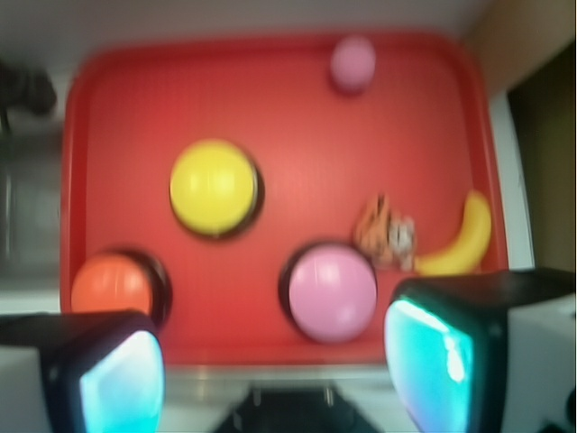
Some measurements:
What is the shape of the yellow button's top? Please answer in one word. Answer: Round
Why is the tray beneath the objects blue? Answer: The tray is red, not blue.
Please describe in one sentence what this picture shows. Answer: A red tray holds three round buttons with yellow, pink and orange-red tops, a small pink egg-like object, a small orange tiger-like figure and a yellow banana-shaped object, with two gripper fingers glowing blue-green at the lower edge.
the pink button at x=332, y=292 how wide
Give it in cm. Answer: 7.1
